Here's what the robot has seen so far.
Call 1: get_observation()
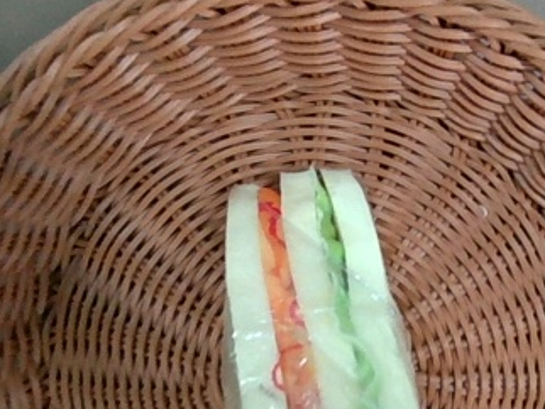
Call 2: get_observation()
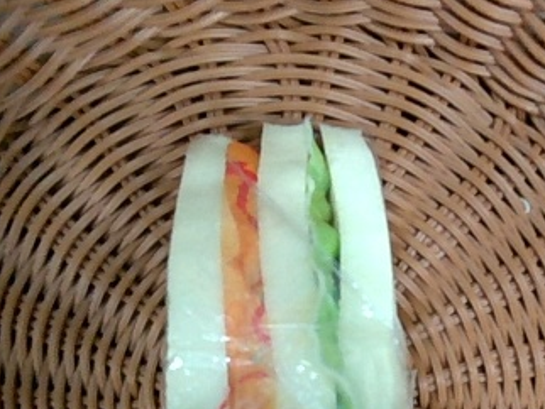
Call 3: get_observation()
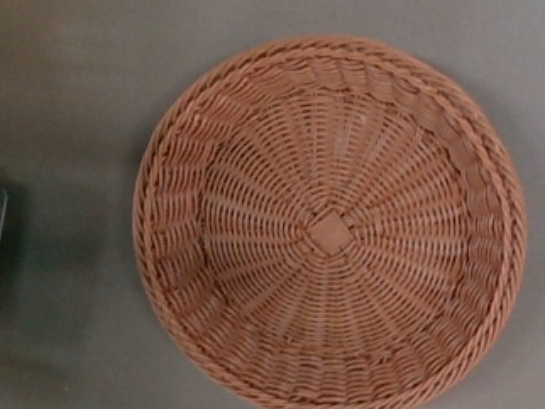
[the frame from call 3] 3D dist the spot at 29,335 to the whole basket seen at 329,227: 305 millimeters
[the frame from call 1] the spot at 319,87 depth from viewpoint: 254 millimeters
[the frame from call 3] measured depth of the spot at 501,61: 478 millimeters
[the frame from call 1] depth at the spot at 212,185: 259 millimeters
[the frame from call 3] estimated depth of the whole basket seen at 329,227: 522 millimeters
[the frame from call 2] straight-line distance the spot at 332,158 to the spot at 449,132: 46 millimeters
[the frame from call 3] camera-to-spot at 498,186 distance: 439 millimeters
